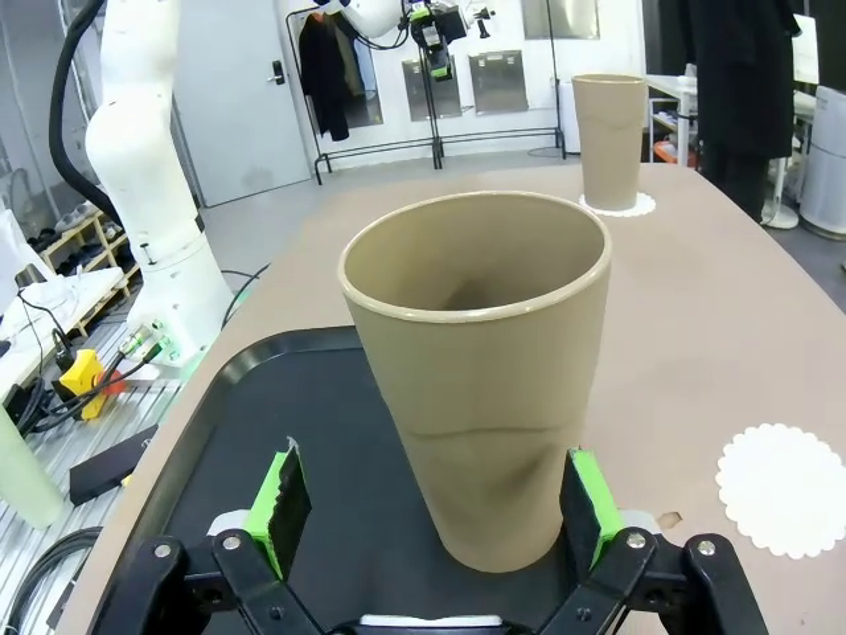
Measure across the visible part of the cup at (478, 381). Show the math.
Actual size: about 6.9 cm
Opposite edges: (392, 414), (599, 337)
Apparent size = sqrt((599 - 392)^2 + (414 - 337)^2) = 221 px
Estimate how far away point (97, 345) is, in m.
0.750
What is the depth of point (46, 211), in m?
2.496
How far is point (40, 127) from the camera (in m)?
2.224
